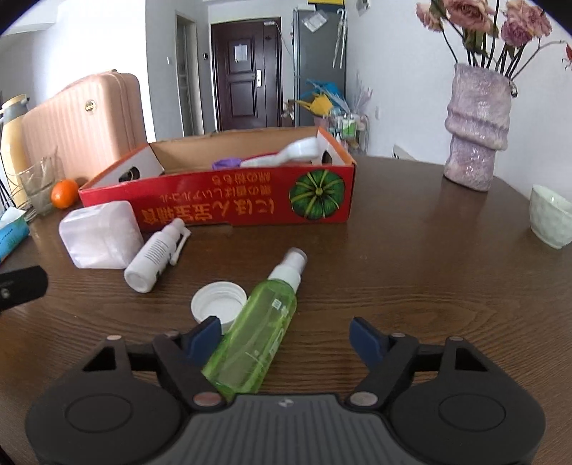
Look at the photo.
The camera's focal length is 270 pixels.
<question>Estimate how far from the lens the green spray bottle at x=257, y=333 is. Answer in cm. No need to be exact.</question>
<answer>14 centimeters</answer>
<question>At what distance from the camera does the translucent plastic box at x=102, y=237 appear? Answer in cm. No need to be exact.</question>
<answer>21 centimeters</answer>
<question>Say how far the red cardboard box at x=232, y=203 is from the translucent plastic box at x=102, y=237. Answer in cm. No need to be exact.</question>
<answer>14 centimeters</answer>
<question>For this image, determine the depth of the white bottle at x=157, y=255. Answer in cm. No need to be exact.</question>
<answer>22 centimeters</answer>
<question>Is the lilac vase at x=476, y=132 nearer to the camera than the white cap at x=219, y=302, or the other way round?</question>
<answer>the white cap</answer>
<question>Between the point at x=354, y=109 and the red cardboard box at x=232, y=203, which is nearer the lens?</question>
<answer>the red cardboard box at x=232, y=203</answer>
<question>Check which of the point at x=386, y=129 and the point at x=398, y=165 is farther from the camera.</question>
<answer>the point at x=386, y=129</answer>
